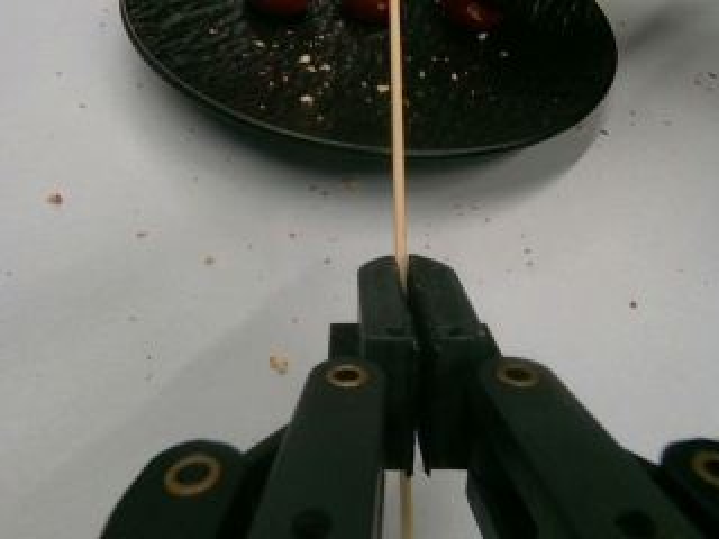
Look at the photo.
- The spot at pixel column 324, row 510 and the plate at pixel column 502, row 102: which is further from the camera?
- the plate at pixel column 502, row 102
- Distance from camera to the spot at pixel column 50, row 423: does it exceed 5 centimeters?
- yep
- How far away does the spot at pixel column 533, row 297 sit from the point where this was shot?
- ~15.5 centimeters
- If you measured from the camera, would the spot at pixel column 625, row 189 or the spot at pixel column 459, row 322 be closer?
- the spot at pixel column 459, row 322
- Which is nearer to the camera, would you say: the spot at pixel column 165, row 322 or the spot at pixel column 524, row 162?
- the spot at pixel column 165, row 322
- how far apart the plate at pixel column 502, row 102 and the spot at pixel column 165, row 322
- ~14.6 centimeters
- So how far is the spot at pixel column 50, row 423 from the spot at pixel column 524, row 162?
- ~17.7 centimeters
